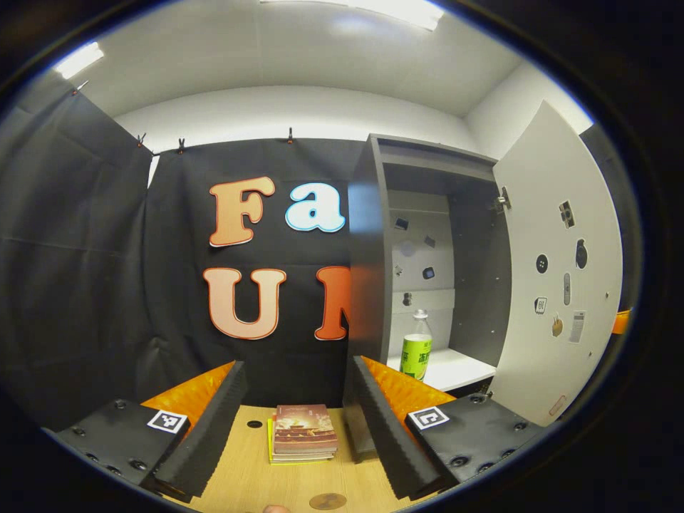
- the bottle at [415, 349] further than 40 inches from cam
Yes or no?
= No
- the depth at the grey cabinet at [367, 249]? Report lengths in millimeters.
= 522
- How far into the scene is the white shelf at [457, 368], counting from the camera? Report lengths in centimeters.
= 52.0
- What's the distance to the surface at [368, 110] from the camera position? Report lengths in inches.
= 59.8
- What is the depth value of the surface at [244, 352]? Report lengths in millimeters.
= 781
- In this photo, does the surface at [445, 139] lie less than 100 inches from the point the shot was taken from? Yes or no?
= Yes
